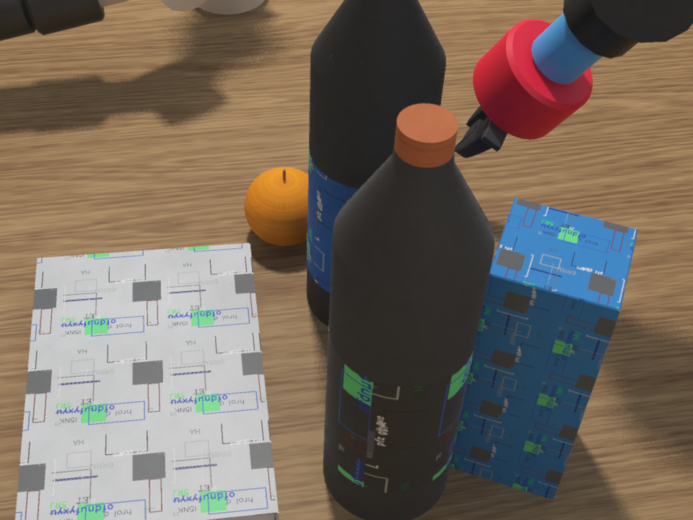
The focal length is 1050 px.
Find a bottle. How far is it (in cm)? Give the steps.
Location: (403, 323)
Edges: (329, 308), (480, 315)
Apparent size = √((480 - 329)² + (315 - 308)²) = 151 px
Real size ≈ 8.4 cm
Distance = focal length · real size / apparent size = 1050 · 8.4 / 151 = 58.4 cm
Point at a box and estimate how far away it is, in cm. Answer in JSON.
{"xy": [540, 344], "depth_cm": 61.8}
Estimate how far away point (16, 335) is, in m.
0.805
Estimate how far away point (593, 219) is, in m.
0.626
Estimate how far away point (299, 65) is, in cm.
105.4
